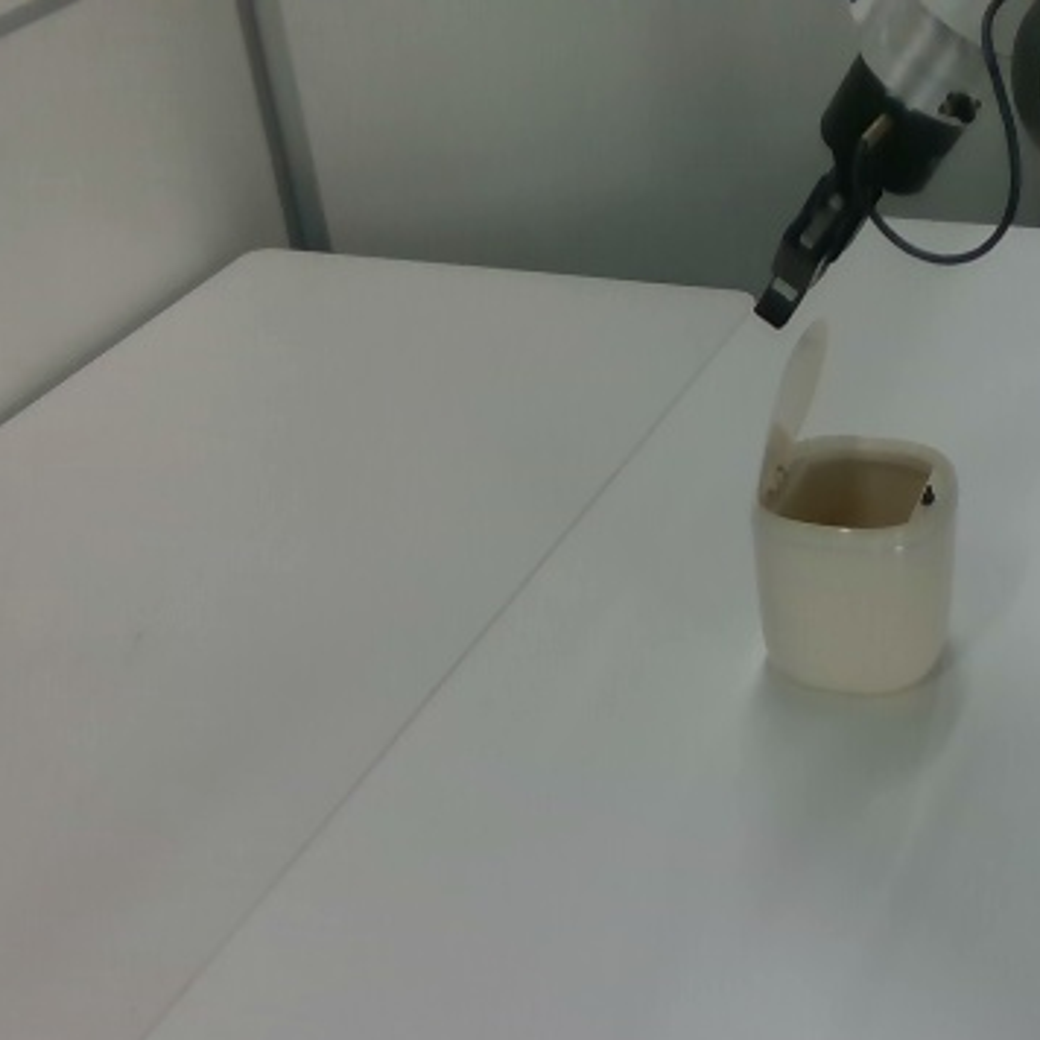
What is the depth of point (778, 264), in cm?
107.8
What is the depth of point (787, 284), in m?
1.114
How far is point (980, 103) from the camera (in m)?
0.990
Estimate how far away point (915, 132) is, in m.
1.002
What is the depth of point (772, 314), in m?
1.126
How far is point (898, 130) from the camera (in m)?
1.002
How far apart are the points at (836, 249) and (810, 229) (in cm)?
4.6
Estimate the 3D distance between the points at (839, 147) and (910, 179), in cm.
4.5
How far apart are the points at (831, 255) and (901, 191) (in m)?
0.067
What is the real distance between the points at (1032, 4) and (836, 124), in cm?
13.0
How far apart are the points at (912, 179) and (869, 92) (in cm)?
5.7
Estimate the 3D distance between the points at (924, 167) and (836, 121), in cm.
5.7
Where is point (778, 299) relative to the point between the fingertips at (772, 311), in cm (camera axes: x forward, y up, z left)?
-2.3, 0.2, -0.3
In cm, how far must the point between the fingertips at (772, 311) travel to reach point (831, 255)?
6.9
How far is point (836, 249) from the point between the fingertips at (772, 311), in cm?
7.5
